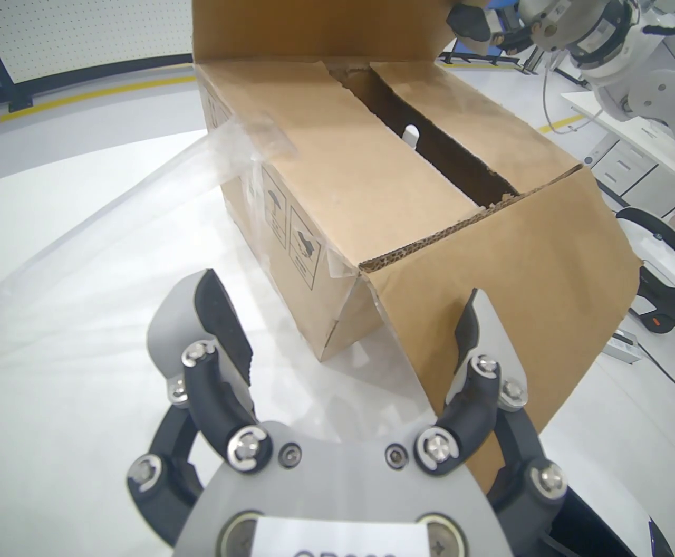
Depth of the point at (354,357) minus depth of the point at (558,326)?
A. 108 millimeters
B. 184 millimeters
A
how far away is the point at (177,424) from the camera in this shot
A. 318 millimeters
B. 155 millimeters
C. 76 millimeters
C
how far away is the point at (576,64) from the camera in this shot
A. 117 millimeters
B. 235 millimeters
B
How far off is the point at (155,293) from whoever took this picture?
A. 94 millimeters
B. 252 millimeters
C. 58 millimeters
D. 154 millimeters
B
